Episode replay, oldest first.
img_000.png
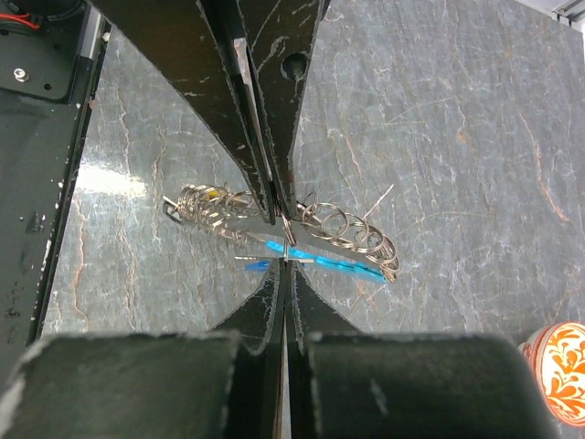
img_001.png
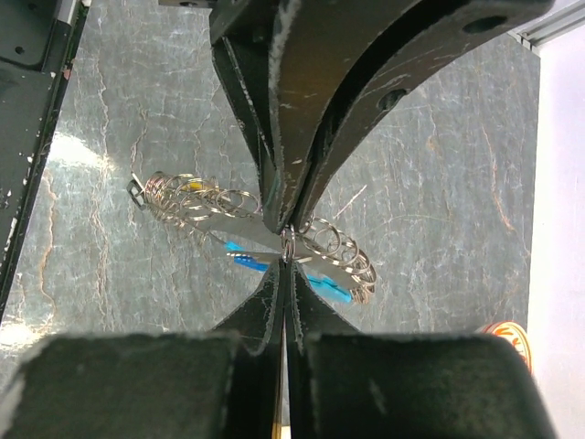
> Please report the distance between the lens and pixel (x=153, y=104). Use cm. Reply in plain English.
33.7 cm.
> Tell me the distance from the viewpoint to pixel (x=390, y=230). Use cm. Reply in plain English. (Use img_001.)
Looks like 46.1 cm.
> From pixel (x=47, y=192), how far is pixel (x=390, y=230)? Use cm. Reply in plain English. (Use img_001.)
roughly 37.2 cm
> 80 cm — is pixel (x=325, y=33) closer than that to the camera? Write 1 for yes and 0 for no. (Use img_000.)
1
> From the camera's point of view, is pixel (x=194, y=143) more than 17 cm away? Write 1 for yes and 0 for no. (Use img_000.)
1
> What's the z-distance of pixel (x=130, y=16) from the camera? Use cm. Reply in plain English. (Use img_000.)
7.5 cm or so.
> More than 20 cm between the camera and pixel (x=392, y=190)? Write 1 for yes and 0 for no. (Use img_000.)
1
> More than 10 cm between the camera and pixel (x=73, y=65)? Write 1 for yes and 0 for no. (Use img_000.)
1
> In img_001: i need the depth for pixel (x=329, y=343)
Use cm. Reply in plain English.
I'd say 3.4 cm.
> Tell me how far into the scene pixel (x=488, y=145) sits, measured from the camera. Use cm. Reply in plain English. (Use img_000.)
49.4 cm from the camera.
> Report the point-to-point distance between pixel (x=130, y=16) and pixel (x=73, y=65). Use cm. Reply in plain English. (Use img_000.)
That's roughly 31.2 cm.
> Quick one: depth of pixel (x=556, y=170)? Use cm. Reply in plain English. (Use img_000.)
Maybe 53.5 cm.
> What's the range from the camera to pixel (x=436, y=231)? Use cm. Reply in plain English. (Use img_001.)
Close to 50.0 cm.
